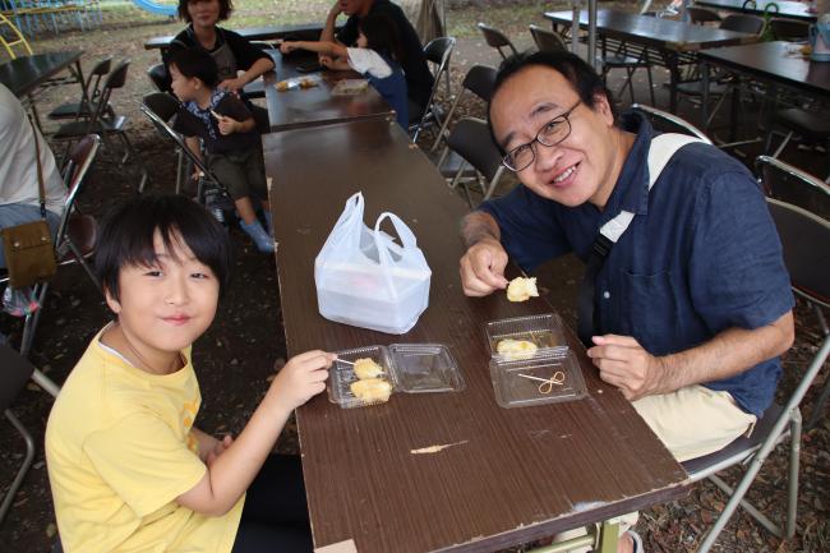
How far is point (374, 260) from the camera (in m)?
1.319
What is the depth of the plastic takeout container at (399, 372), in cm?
122.7
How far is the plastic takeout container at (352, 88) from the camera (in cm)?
369.3
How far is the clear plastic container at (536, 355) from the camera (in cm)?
122.2
